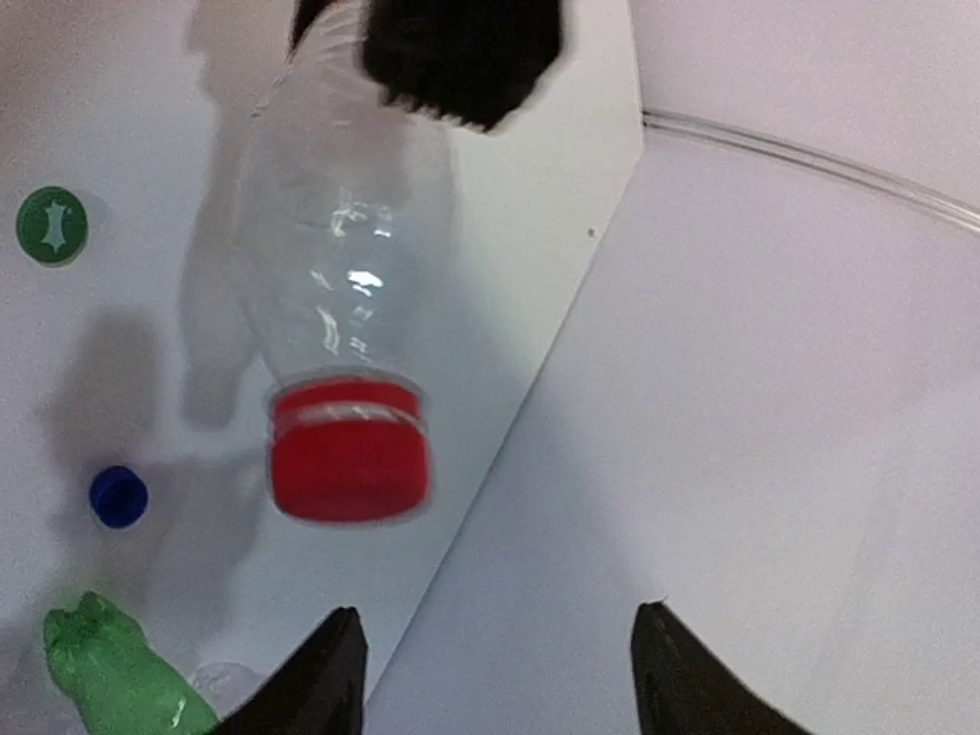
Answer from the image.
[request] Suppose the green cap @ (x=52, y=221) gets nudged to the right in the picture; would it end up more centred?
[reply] yes
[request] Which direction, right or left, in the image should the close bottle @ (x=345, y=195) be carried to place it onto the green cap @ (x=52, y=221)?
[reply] left
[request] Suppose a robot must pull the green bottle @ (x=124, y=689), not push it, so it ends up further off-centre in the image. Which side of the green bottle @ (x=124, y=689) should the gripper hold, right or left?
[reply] left
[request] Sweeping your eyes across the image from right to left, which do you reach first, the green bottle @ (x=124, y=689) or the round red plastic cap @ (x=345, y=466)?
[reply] the round red plastic cap
